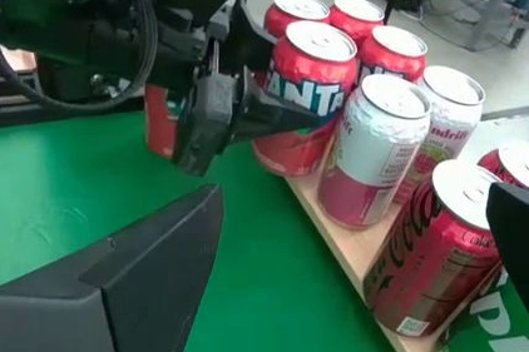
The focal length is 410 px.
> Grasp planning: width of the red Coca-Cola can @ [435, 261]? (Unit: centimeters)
6.0 cm wide.
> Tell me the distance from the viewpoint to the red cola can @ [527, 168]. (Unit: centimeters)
The camera is 26.9 cm from the red cola can @ [527, 168].
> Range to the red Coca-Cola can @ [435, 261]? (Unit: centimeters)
I'd estimate 23.2 cm.
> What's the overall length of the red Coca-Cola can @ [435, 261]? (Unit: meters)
About 0.127 m, I think.
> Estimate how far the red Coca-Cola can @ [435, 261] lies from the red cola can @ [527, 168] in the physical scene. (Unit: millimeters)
My estimate is 94 mm.
